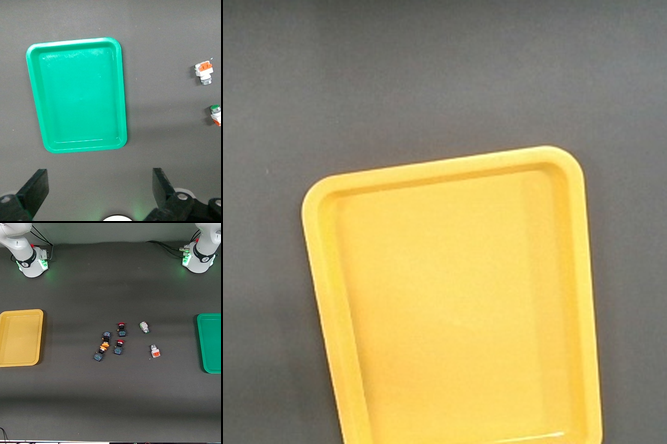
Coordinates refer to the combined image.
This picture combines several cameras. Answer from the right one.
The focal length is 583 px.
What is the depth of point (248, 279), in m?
0.598
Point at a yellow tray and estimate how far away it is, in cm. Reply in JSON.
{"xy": [445, 167], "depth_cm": 53.6}
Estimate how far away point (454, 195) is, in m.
0.571
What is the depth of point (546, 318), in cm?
59.8
